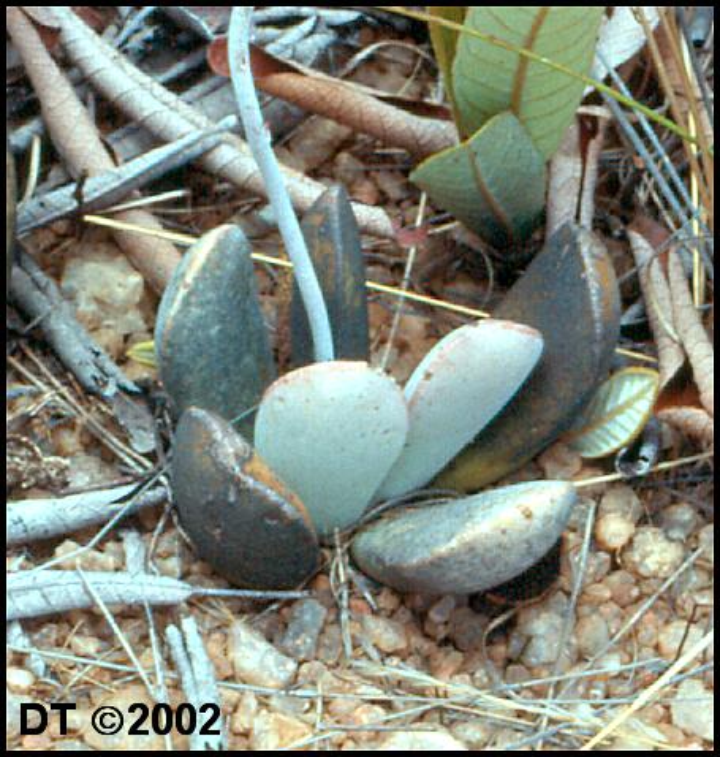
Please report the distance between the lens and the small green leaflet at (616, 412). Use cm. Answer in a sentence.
Measured from the camera, the small green leaflet at (616, 412) is 42.8 cm away.
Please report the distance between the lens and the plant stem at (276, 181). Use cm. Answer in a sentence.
Measured from the camera, the plant stem at (276, 181) is 37.9 cm away.
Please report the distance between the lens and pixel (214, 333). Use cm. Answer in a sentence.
Measured from the camera, pixel (214, 333) is 40.7 cm away.
